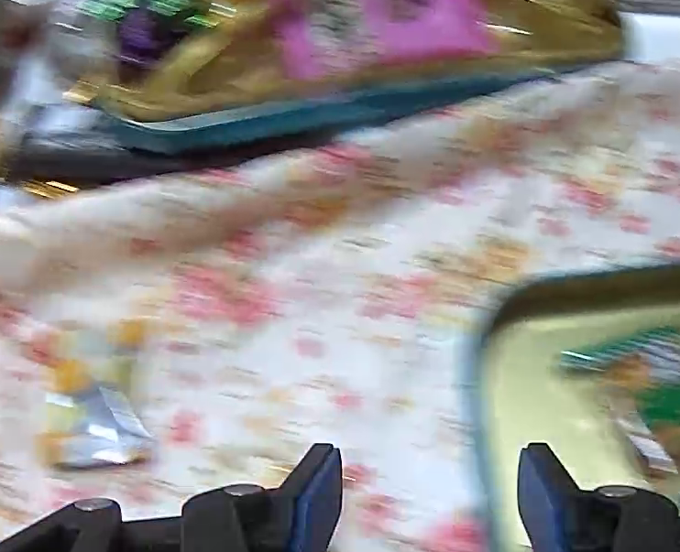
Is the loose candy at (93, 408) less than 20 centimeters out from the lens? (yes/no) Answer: no
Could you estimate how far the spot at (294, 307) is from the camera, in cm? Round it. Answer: 32 centimeters, roughly.
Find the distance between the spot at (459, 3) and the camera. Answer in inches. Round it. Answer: It's 13 inches away.
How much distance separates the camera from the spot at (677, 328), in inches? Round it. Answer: The camera is 11 inches from the spot at (677, 328).
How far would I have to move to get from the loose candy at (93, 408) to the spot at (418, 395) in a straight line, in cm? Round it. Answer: Best guess: 14 centimeters.
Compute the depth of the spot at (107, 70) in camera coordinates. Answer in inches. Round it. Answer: Close to 13 inches.
